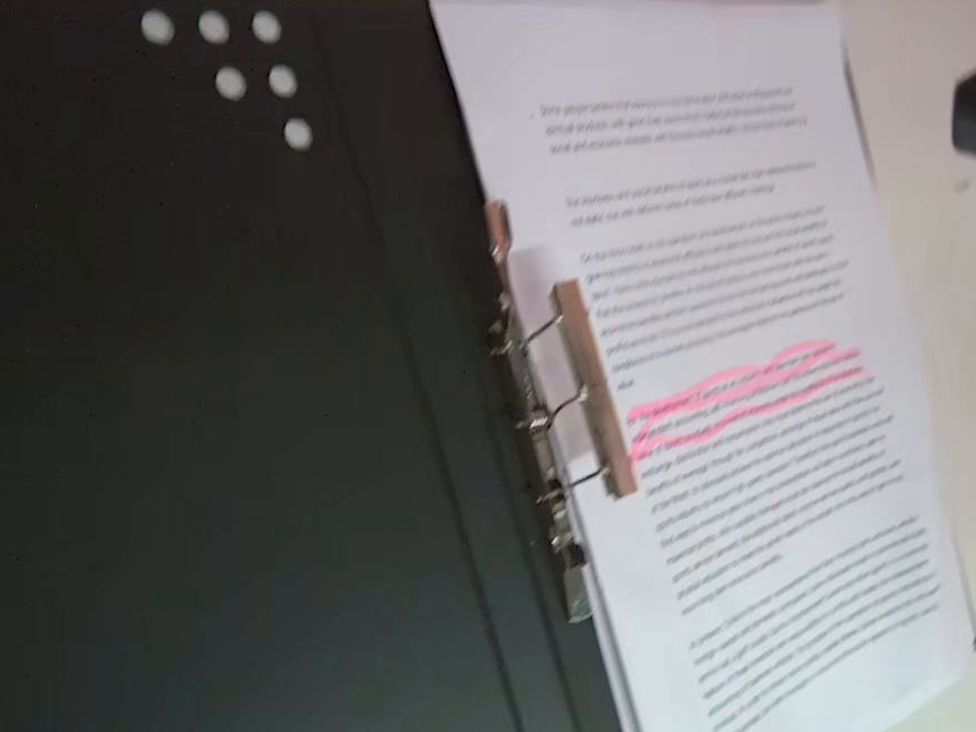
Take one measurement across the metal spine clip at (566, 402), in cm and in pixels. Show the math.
Actual size ≈ 3.3 cm
Opposite edges: (516, 417), (608, 390)
Size in the image = √((608 − 516)² + (417 − 390)²) = 96 px
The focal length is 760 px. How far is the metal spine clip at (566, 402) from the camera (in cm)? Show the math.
Distance = focal length × actual size / size in the image = 760 × 3.3 / 96 = 26.1 cm
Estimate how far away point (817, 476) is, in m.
0.34
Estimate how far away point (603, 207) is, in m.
0.28
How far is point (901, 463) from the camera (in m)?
0.36
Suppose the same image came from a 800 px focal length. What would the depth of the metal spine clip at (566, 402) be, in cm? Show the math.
Distance = focal length × actual size / size in the image = 800 × 3.3 / 96 = 27.5 cm
